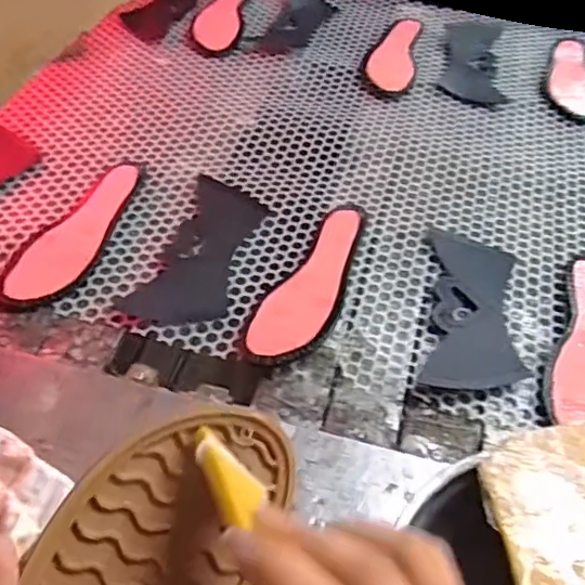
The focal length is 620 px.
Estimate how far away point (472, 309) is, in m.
0.612
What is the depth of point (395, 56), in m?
0.933
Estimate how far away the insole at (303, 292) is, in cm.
62.4
